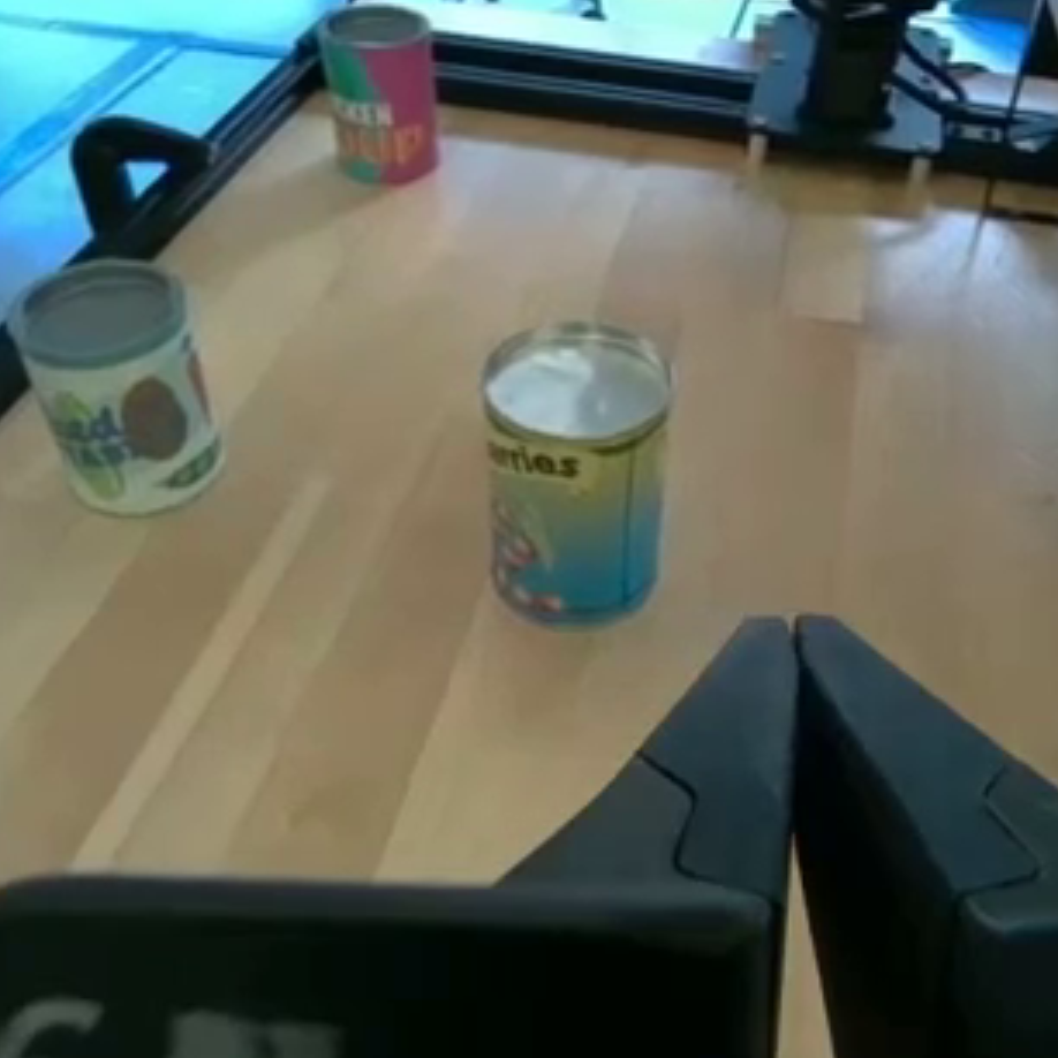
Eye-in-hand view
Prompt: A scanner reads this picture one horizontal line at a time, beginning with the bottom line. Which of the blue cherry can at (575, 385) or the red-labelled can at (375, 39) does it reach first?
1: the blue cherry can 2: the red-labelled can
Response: 1

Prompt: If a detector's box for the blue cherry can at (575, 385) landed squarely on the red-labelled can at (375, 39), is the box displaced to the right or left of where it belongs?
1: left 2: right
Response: 1

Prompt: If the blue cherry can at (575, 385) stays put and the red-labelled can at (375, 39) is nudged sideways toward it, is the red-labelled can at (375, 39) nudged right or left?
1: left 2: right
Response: 2

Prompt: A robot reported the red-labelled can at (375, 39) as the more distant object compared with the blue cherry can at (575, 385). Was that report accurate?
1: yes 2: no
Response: 1

